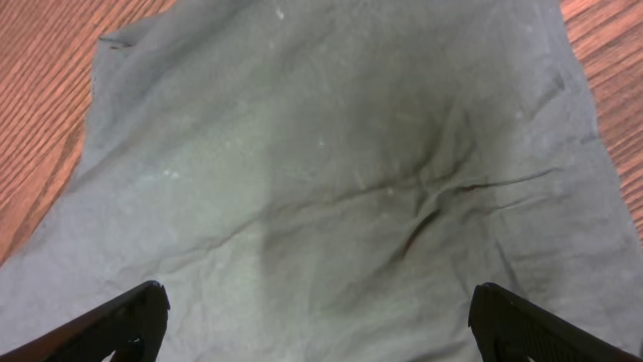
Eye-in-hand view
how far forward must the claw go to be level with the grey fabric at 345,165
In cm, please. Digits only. 9.5
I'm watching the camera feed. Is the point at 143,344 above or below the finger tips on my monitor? below
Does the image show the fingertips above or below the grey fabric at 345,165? below
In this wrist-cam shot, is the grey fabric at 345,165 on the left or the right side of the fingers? right
